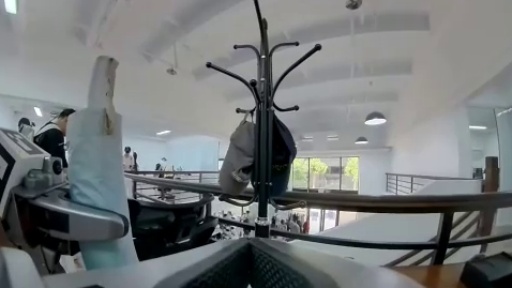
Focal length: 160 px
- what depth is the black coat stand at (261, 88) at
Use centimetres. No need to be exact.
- 51 centimetres
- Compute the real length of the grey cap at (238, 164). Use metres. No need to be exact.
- 0.27 metres
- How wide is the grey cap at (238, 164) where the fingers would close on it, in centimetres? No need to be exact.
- 10 centimetres
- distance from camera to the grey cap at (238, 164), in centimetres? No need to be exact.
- 51 centimetres
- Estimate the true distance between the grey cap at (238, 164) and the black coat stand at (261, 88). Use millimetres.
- 264 millimetres
